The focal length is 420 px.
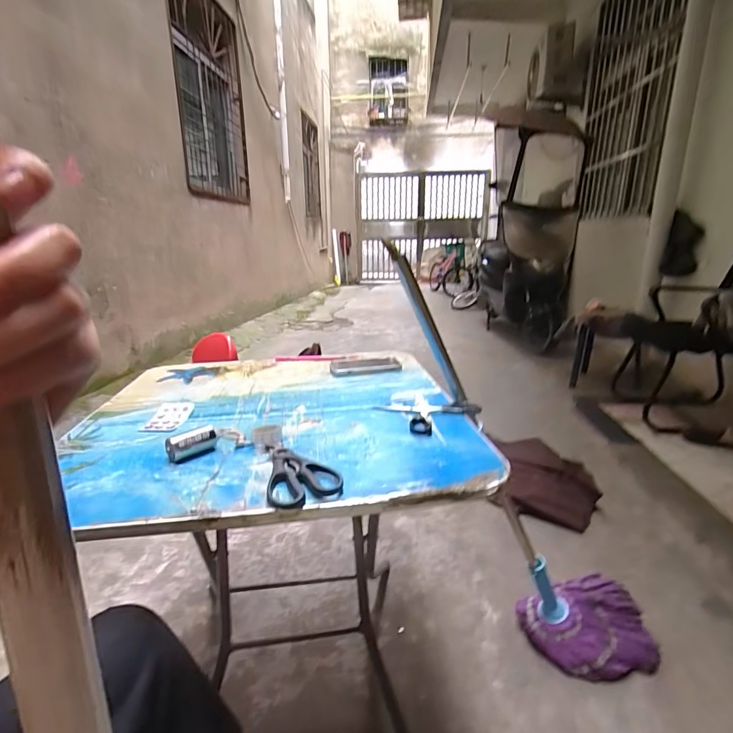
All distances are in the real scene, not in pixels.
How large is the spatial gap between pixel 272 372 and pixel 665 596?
1.050 metres

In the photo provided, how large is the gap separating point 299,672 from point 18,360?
0.935 meters

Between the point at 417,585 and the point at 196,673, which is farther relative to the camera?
the point at 417,585

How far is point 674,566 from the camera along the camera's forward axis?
108.4 centimetres

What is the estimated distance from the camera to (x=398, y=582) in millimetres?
1059

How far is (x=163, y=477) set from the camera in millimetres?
507

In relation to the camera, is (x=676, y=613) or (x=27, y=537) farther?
(x=676, y=613)

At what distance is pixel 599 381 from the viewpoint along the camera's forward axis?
223.2 cm

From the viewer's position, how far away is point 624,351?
2.080m

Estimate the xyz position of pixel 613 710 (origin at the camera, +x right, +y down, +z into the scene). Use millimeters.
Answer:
(443, 616, 756)

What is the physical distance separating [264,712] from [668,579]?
98.2 cm

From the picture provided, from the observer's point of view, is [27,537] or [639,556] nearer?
[27,537]

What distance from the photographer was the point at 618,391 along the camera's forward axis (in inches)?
79.63

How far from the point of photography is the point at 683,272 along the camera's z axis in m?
2.214

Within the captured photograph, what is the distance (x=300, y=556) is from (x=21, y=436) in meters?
1.125

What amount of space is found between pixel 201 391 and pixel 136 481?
307 millimetres

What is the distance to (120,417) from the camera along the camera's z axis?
67.7 cm

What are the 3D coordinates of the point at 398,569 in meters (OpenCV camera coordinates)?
(0.085, 0.533, 1.108)

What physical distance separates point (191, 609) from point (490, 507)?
0.882 meters

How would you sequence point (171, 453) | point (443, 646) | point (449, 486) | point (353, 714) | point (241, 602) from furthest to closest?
point (241, 602) > point (443, 646) > point (353, 714) > point (171, 453) > point (449, 486)

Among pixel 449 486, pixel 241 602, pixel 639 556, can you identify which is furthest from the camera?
pixel 639 556

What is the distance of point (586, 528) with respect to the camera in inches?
48.65

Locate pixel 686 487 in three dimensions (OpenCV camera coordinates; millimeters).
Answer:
(1042, 393, 1374)
